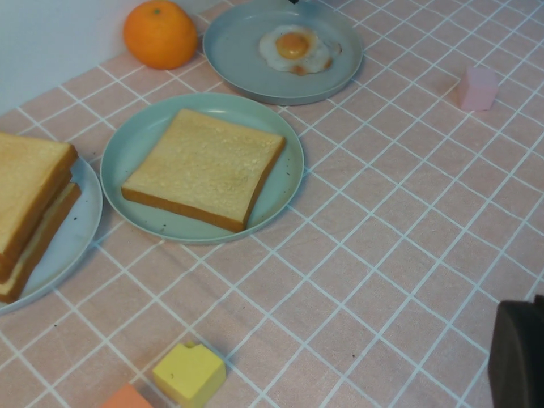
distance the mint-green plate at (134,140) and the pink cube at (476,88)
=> roughly 14.6 inches
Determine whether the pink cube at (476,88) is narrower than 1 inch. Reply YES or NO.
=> NO
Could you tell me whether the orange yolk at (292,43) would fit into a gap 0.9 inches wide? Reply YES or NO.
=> NO
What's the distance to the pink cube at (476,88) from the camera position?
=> roughly 22.6 inches
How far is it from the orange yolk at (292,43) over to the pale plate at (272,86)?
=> roughly 2.9 inches
